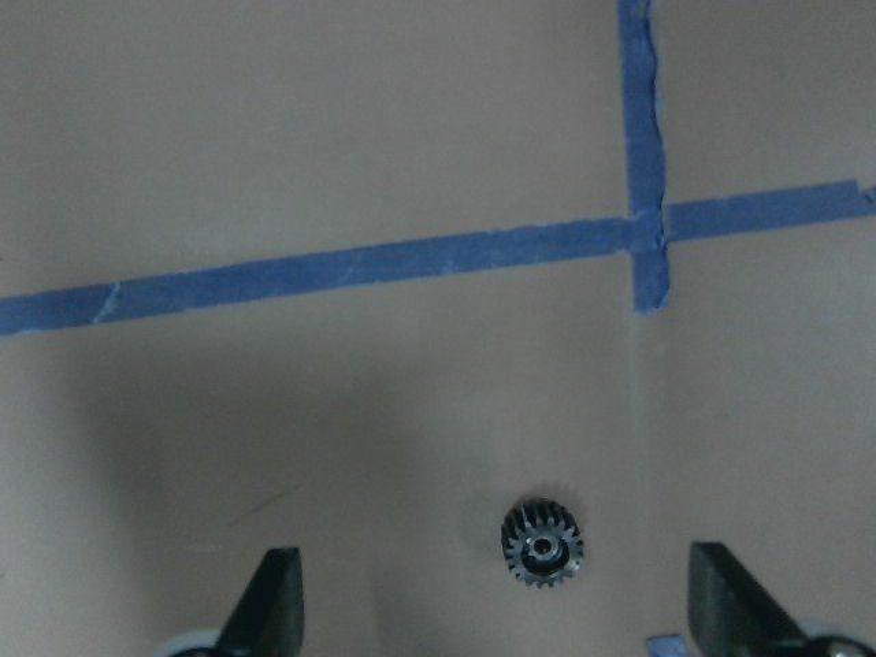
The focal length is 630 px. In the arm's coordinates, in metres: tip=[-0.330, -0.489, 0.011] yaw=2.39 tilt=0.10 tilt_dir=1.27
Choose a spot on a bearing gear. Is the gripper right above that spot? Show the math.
Bearing gear: at (542, 546)
Spot straight below the gripper: (482, 517)
Gap right in the image ≈ 0.016 m
Gap up in the image ≈ -0.007 m
Image right, in the arm's axes = (cos(yaw), sin(yaw)) = (cos(2.39), sin(2.39)) = (-0.731, 0.683)
Image up, in the arm's axes = (-sin(yaw), cos(yaw)) = (-0.683, -0.731)
Move = gap right × image right + gap up × image up = 0.016 × (-0.731, 0.683) + (-0.007) × (-0.683, -0.731) = (-0.007, 0.016) m
Target = tip + move = (-0.330, -0.489) + (-0.007, 0.016) = (-0.337, -0.473) m
Length of the move = √((-0.007)² + 0.016²) = 0.017 m
Lined up (within 0.02 m)? 0.017 < 0.02, so yes
